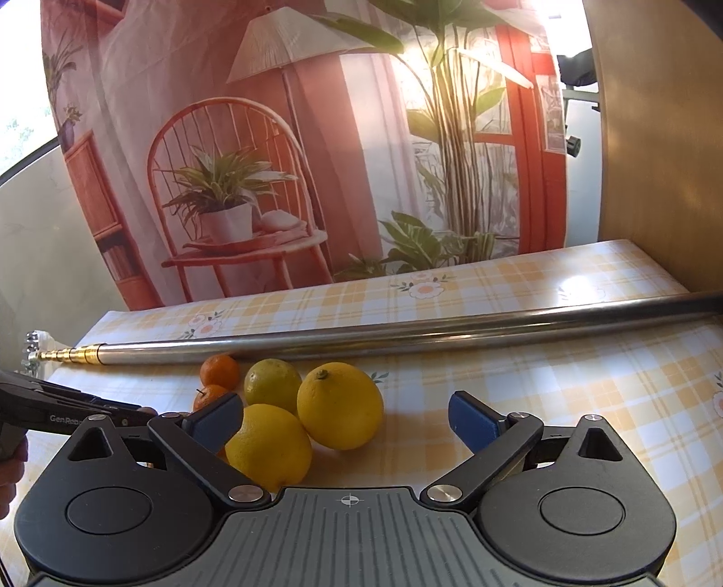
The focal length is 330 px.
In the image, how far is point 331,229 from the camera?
0.692 m

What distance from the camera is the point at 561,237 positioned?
1.836ft

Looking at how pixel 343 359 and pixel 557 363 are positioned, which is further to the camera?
pixel 343 359

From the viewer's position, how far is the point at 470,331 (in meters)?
0.262

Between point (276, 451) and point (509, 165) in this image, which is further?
point (509, 165)

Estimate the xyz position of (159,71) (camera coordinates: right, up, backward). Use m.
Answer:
(-0.405, 0.535, -0.509)

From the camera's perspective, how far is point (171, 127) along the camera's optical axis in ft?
1.937

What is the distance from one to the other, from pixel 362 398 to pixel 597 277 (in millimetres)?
311

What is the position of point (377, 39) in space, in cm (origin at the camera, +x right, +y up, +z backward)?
(5.5, 47.6, -43.6)

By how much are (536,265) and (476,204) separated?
26.2cm

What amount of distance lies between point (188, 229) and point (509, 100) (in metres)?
0.748

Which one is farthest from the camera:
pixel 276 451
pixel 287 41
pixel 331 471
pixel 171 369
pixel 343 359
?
pixel 287 41

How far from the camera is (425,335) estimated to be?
0.271m

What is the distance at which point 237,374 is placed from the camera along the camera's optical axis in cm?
29.5

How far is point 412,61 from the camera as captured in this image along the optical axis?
1.482 ft

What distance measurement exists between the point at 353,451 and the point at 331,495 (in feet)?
0.569

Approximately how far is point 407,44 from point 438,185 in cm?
27.3

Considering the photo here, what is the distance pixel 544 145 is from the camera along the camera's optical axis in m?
0.478

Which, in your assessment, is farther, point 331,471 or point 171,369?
point 171,369

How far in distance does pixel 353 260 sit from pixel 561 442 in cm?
66.9

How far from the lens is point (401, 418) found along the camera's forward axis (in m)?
0.236

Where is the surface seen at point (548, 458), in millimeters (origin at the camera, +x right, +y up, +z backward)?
(58, -40, -78)

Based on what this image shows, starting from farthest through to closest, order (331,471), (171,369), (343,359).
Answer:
(171,369) > (343,359) > (331,471)
